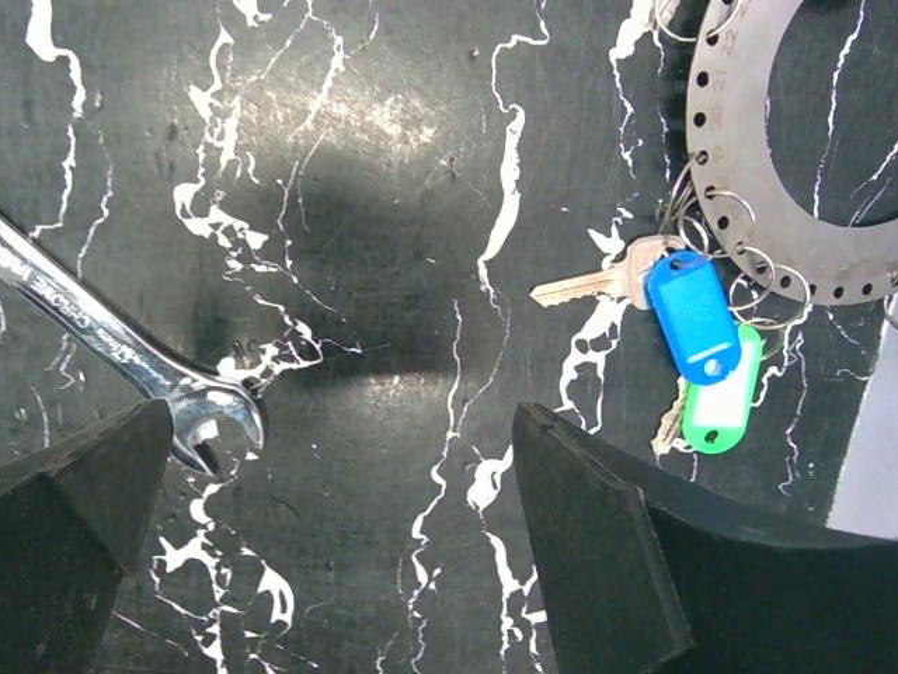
Input: To move the blue-headed key near (688, 295) closer to the middle of the picture, which way would it have to go, left or right?
Output: left
Input: In a top-to-bottom list of what's in the photo, would the blue-headed key near (688, 295) be placed after the green key near (720, 400)?
Output: no
Input: The blue-headed key near (688, 295) sits toward which compass direction, west or east, if this photo was taken with the camera level and looking north?
Output: east
Input: If you cut the photo in half but wanted to keep the green key near (720, 400), which half would you throw away, right or left?
Output: left
